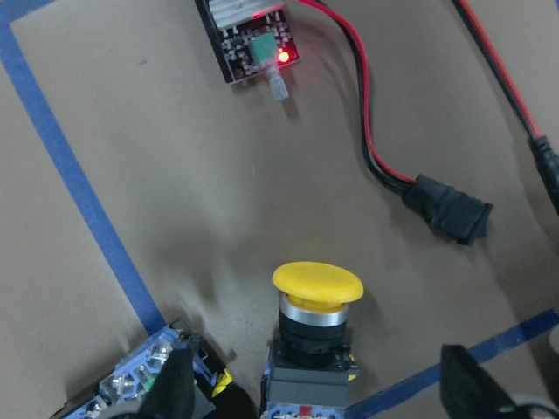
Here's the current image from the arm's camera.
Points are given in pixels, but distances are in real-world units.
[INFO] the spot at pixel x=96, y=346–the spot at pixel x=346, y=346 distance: 119 mm.
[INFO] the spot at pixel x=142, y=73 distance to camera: 182 mm.
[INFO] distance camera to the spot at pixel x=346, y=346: 193 mm.
